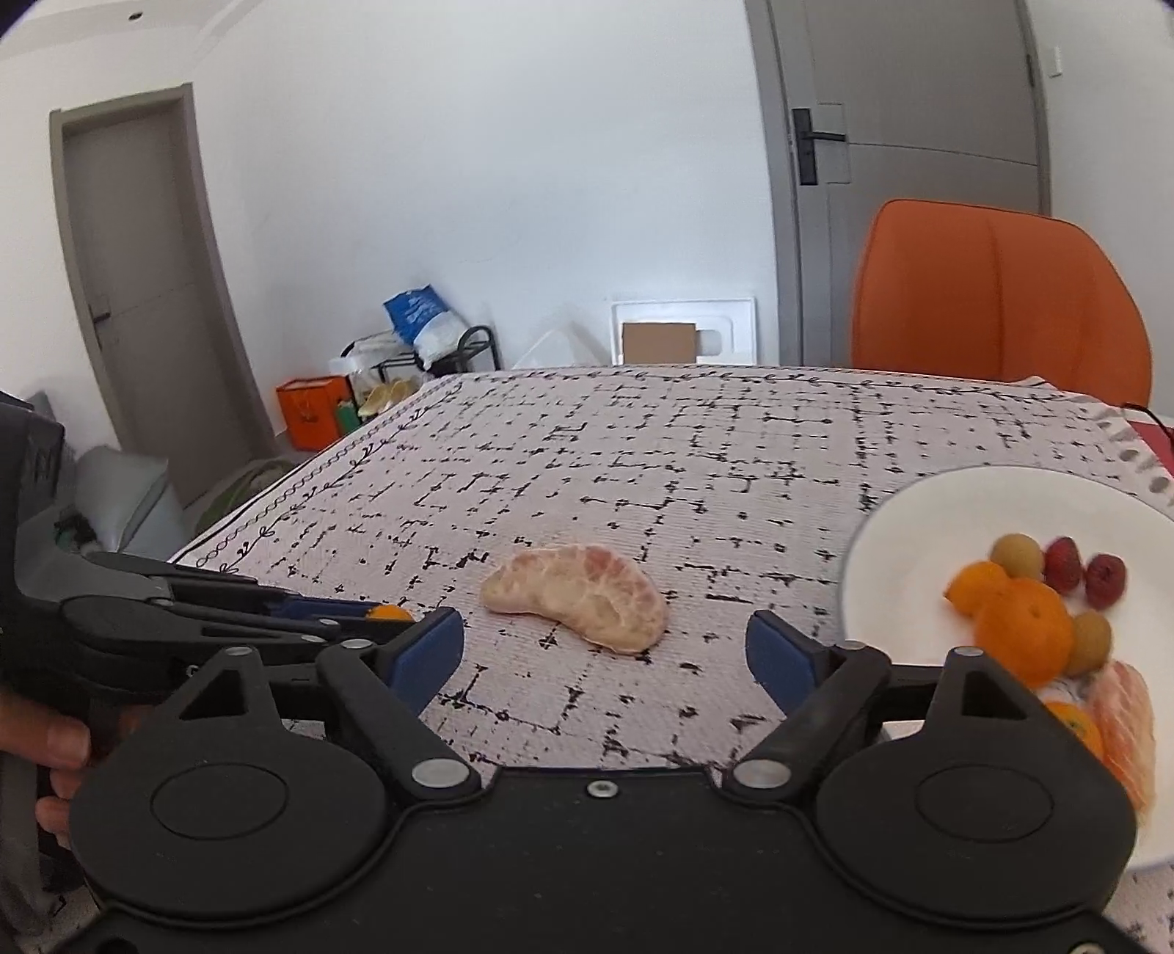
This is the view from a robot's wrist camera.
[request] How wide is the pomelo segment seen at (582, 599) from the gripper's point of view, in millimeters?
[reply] about 40 mm
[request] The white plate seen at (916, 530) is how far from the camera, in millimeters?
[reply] about 207 mm
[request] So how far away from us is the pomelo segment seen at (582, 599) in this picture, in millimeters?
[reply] about 230 mm
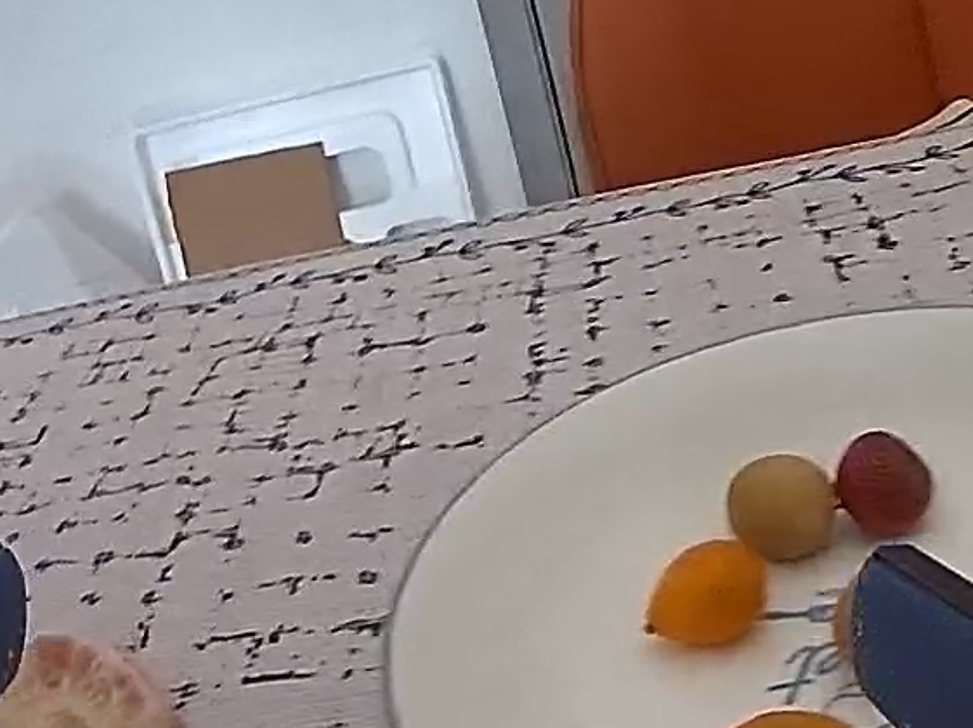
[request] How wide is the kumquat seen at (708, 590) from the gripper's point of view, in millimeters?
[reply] about 28 mm
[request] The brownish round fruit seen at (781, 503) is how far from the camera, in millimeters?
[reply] about 296 mm
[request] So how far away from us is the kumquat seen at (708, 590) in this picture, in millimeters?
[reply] about 276 mm
